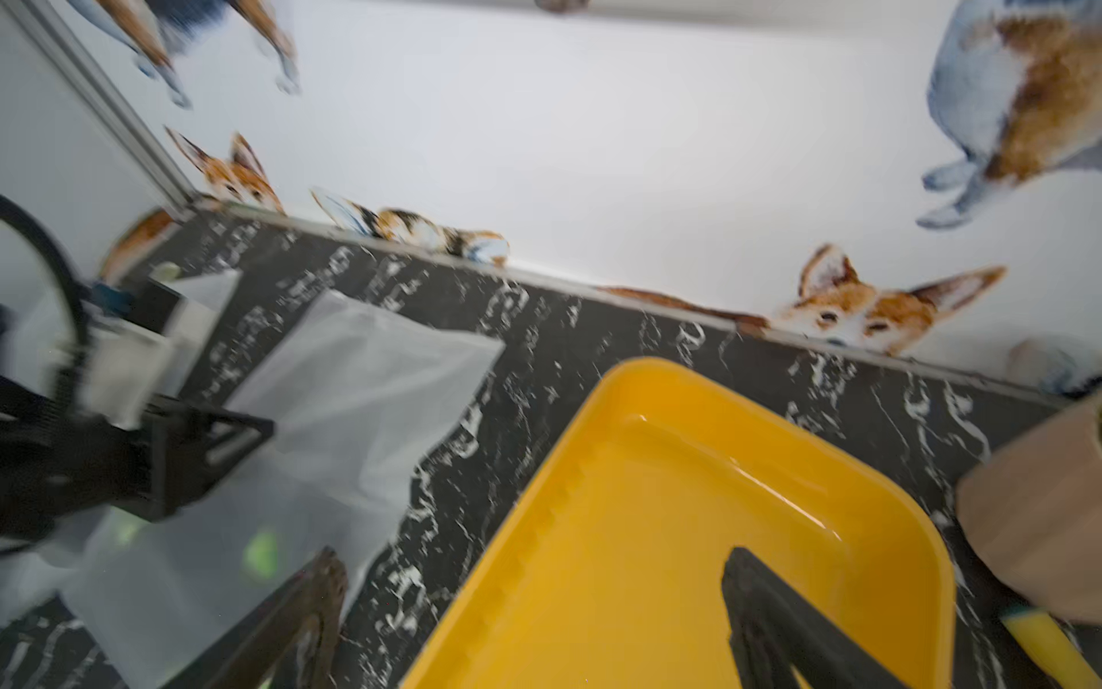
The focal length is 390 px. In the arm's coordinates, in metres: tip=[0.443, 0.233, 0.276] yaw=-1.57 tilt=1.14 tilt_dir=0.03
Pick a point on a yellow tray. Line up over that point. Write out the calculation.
Yellow tray: pixel (656, 477)
Where the gripper would land: (552, 645)
Offset right in the picture ~ 0.094 m
Offset up in the picture ~ 0.114 m
Picture right, in the arm's axes = (cos(yaw), sin(yaw)) = (cos(-1.57), sin(-1.57)) = (0.001, -1.000)
Picture up, in the arm's axes = (-sin(yaw), cos(yaw)) = (1.000, 0.001)
Move = offset right * picture right + offset up * picture up = 0.094 * (0.001, -1.000) + 0.114 * (1.000, 0.001) = (0.114, -0.094) m
Goal = tip + move = (0.443, 0.233) + (0.114, -0.094) = (0.557, 0.139) m
Length of the move = sqrt(0.114**2 + (-0.094)**2) = 0.148 m
Lined up before the move (within 0.02 m)? 0.148 >= 0.02, so no
